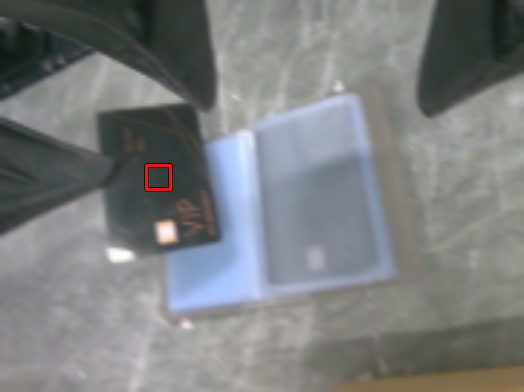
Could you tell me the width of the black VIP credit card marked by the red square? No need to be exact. Approx. 2 in.
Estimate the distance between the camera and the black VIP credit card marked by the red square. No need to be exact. Approx. 9 in.
